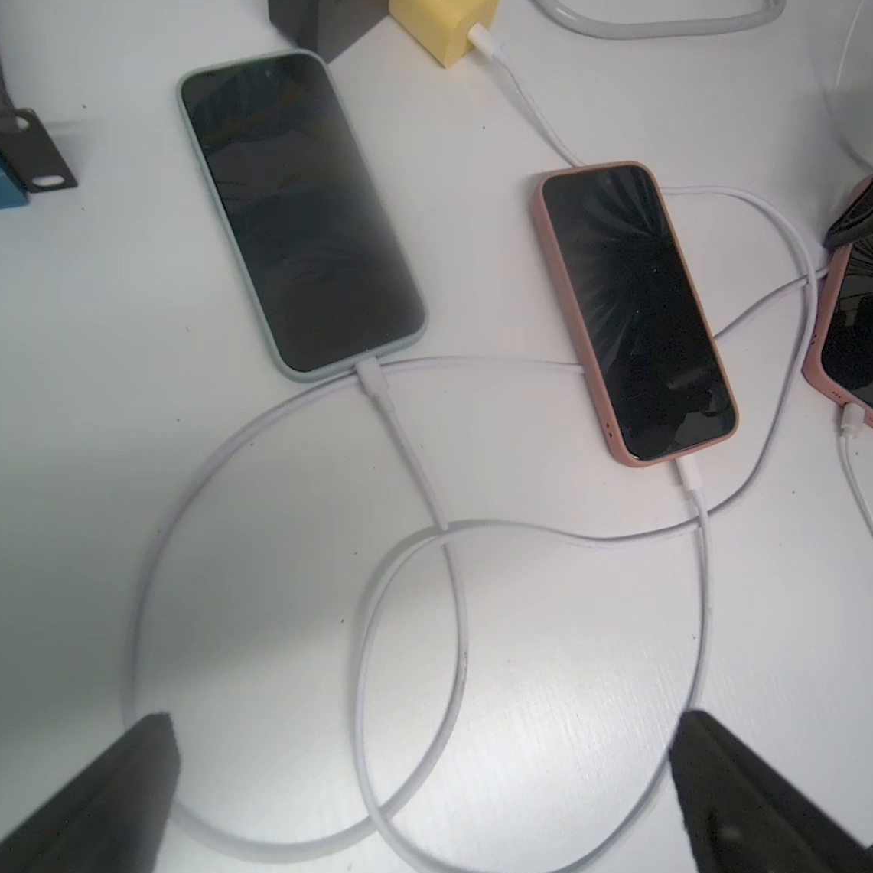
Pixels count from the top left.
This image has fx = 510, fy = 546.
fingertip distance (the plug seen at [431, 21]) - 30.6 cm.
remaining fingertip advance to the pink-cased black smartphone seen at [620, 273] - 21.2 cm.
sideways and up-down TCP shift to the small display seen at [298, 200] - Left by 5.7 cm, then up by 7.4 cm.
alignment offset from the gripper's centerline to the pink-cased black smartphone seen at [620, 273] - Right by 10.3 cm, then up by 4.0 cm.
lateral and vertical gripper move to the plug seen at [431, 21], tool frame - Right by 0.5 cm, then up by 15.0 cm.
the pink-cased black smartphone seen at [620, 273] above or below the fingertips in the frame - Above.
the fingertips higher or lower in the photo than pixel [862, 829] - Higher.
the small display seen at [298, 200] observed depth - 23.7 cm.
